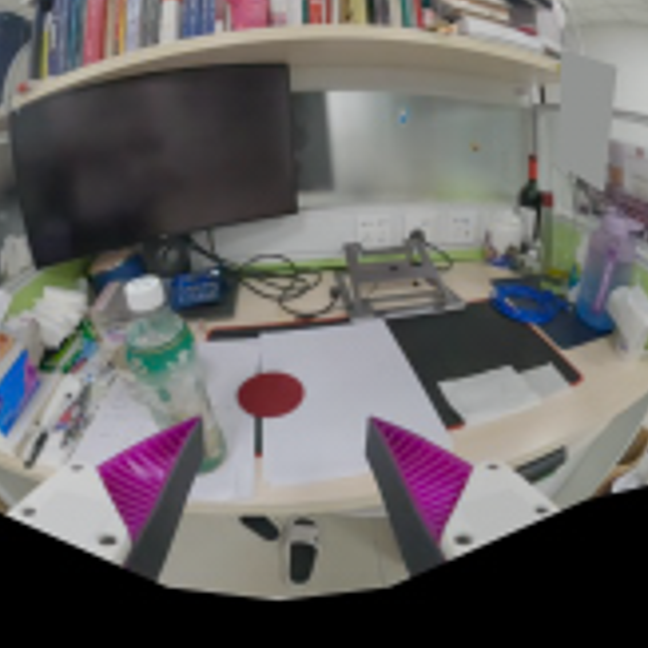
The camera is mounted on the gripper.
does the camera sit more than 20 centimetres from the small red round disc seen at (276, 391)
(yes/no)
yes
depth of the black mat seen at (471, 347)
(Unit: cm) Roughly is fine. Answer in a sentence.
The black mat seen at (471, 347) has a depth from the camera of 53 centimetres.
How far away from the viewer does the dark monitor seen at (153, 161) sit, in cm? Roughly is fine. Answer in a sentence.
The dark monitor seen at (153, 161) has a depth from the camera of 52 centimetres.
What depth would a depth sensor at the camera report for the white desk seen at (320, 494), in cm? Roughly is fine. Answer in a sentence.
Seen from the camera, the white desk seen at (320, 494) lies at a depth of 33 centimetres.
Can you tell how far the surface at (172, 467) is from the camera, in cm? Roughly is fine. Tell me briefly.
The surface at (172, 467) sits 11 centimetres from the camera.
